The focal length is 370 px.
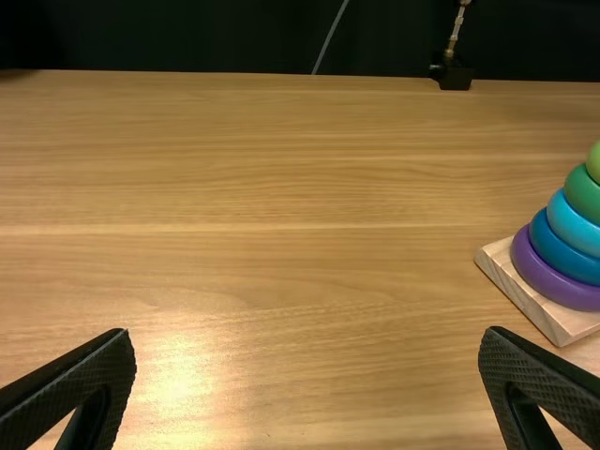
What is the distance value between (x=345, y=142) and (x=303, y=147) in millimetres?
52

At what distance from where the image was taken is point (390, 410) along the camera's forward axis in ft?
0.67

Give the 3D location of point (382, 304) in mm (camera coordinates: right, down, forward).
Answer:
(55, 57, 258)

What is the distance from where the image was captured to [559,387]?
61 mm

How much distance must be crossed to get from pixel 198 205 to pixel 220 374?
0.16 m

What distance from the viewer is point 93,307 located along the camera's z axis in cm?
24.5

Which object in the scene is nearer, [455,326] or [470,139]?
[455,326]

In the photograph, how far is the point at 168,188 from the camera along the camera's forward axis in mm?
345

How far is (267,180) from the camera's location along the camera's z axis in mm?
363

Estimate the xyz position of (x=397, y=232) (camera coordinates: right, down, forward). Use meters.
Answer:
(0.081, 0.008, 0.315)

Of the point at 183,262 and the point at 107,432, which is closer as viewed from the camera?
the point at 107,432

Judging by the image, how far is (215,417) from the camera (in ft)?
0.65

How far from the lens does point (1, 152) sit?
0.38 meters

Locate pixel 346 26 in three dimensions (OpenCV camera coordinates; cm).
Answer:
(6.4, -29.3, 54.3)

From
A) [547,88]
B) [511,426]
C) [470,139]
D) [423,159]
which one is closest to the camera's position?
[511,426]

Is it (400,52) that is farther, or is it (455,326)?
(400,52)

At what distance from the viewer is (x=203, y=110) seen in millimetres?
470

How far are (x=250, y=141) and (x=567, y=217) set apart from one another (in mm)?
310

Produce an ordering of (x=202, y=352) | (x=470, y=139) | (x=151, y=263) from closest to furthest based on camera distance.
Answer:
(x=202, y=352) → (x=151, y=263) → (x=470, y=139)

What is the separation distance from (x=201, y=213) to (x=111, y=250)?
0.08m

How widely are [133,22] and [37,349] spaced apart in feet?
1.55

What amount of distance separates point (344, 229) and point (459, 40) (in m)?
0.44

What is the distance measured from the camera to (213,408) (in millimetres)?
201
